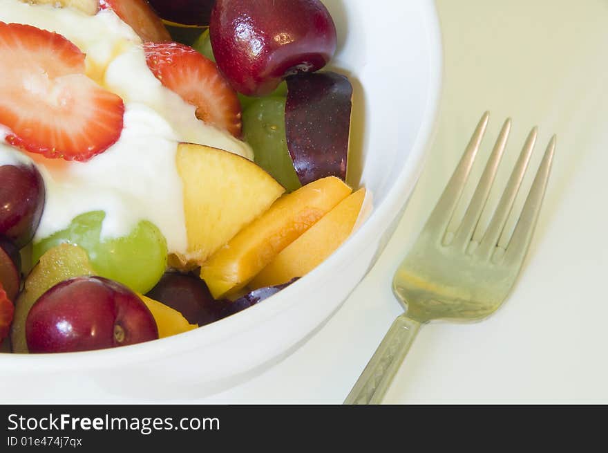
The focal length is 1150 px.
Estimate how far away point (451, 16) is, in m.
0.315
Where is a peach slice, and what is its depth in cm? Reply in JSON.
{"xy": [271, 234], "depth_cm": 23.0}
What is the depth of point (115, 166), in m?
0.229
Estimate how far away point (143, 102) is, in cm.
23.8
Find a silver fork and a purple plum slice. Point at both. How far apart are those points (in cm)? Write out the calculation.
Silver fork: at (458, 259), depth ≈ 25.2 cm
Purple plum slice: at (318, 124), depth ≈ 24.0 cm
Offset across the image ≈ 4.2 cm
Depth offset = 25.2 - 24.0 = 1.2 cm
Distance = sqrt(offset across the image^2 + depth offset^2) = sqrt(4.2^2 + 1.2^2) = 4.4 cm
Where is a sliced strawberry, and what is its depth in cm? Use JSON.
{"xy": [196, 84], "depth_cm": 24.5}
